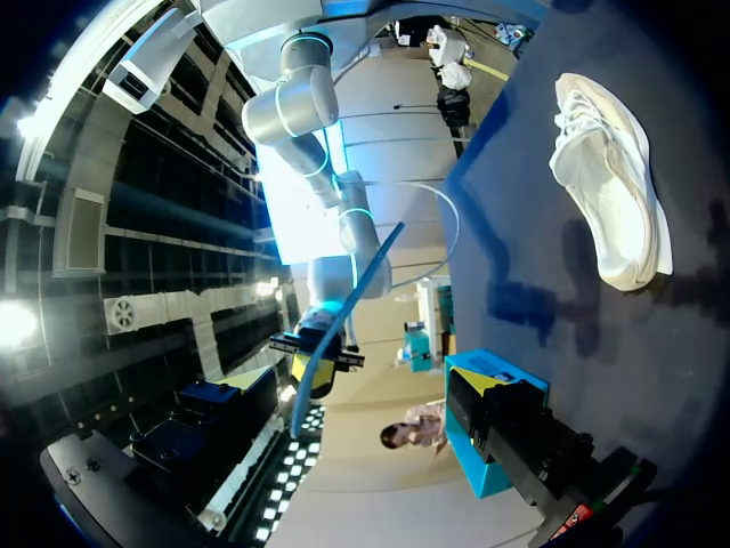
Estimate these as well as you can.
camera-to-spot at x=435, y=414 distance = 5 ft
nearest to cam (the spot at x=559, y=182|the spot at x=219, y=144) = The spot at x=559, y=182
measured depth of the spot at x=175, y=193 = 10 ft
